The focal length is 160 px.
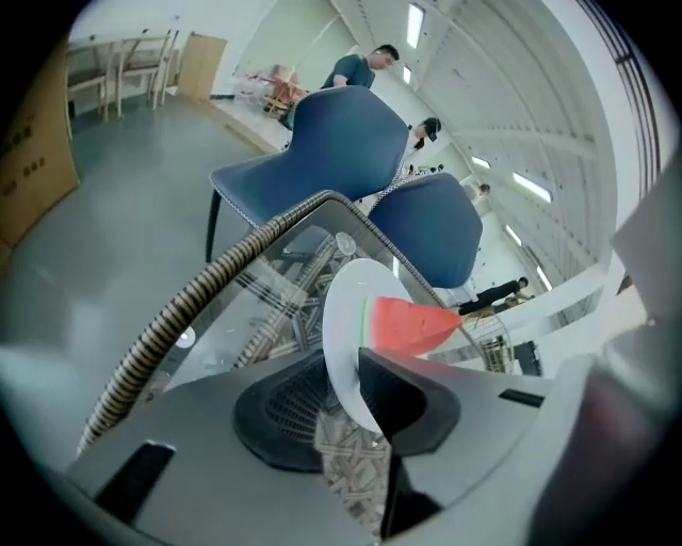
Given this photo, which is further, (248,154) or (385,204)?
(248,154)

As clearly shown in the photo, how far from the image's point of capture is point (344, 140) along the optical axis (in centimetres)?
45.0

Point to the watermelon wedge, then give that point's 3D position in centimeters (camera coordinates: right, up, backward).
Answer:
[410, 325], at (5.2, -4.4, -11.6)

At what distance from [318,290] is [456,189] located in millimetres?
528

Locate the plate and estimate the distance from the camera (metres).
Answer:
(346,321), 0.111 metres

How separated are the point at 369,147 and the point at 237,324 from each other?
0.591 metres

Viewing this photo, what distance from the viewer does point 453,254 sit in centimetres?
47.6

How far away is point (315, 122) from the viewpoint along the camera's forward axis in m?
0.426

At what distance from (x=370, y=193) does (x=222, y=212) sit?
0.809 meters

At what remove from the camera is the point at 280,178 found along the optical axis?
0.468m

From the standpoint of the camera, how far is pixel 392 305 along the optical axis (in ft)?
0.407

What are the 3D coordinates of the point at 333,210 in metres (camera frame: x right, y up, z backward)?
(-0.013, 0.072, -0.191)

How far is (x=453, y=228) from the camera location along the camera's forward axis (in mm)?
447

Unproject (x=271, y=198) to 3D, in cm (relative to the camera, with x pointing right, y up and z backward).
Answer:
(-21.1, 20.5, -42.2)

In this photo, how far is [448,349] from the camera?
22.0 cm

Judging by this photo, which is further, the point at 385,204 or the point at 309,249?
the point at 385,204

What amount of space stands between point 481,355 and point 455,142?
583.4 cm

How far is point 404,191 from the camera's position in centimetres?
40.4

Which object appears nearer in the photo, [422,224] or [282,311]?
[282,311]
